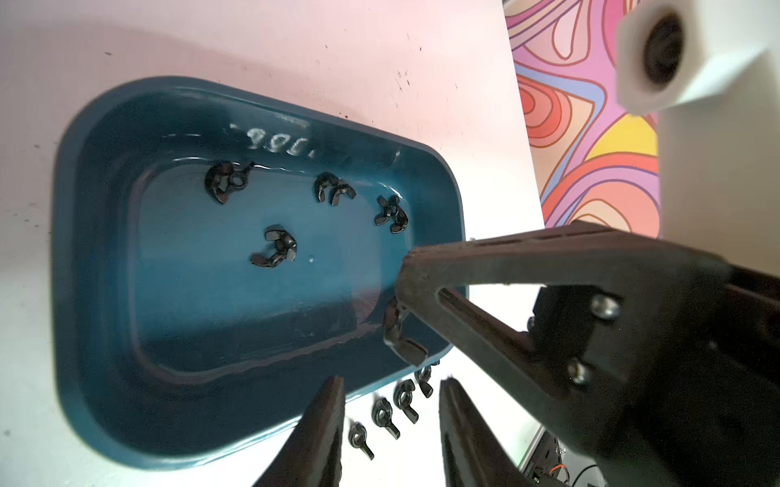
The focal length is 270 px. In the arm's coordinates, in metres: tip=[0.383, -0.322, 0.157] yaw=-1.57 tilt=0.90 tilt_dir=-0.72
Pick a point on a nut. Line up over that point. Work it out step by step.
Nut: pixel (400, 335)
Spot straight below the gripper: (271, 339)
Offset right in the image ≈ 0.014 m
Offset up in the image ≈ 0.015 m
Image right, in the arm's axes = (cos(yaw), sin(yaw)) = (cos(-1.57), sin(-1.57)) = (0.001, -1.000)
Image up, in the arm's axes = (-sin(yaw), cos(yaw)) = (1.000, 0.001)
Move = offset right × image right + offset up × image up = 0.014 × (0.001, -1.000) + 0.015 × (1.000, 0.001) = (0.015, -0.014) m
Goal = tip + move = (0.383, -0.322) + (0.015, -0.014) = (0.398, -0.336) m
Distance to move = √(0.015² + (-0.014)²) = 0.021 m
Lined up before the move (within 0.02 m)? 0.021 ≥ 0.02, so no
